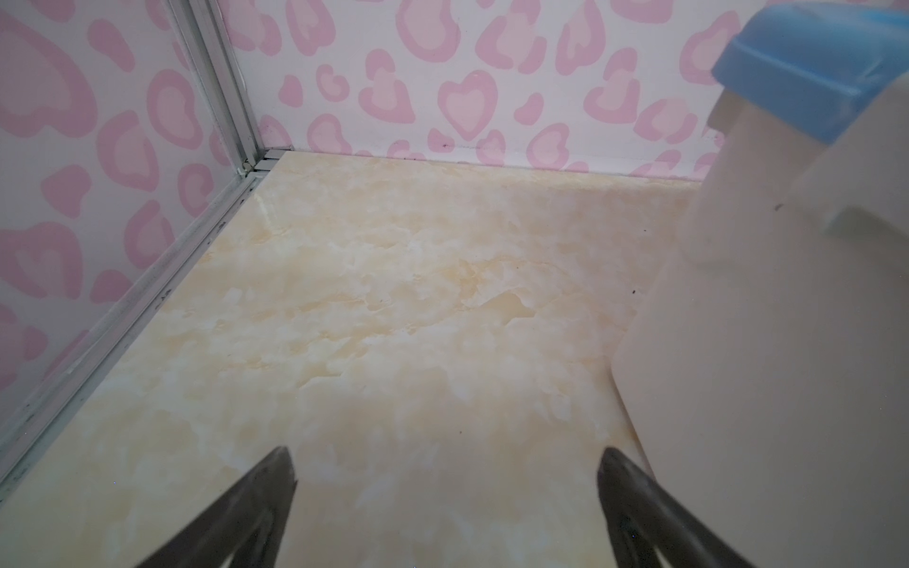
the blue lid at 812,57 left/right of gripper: Right
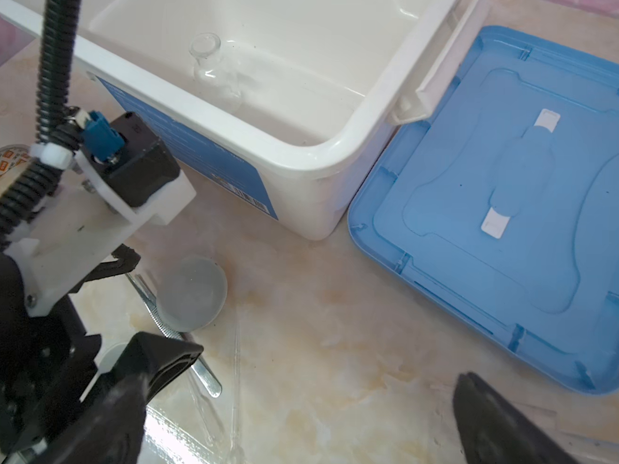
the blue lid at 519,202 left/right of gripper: Right
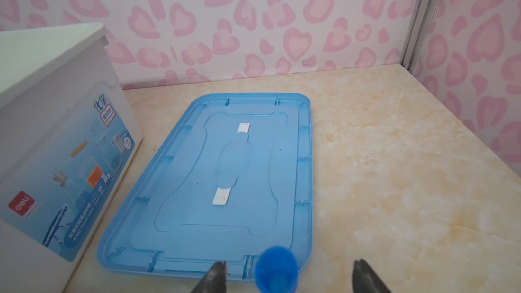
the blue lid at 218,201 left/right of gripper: Left
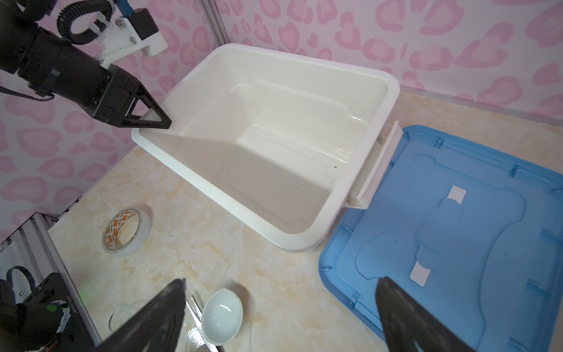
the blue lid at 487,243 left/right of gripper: Right
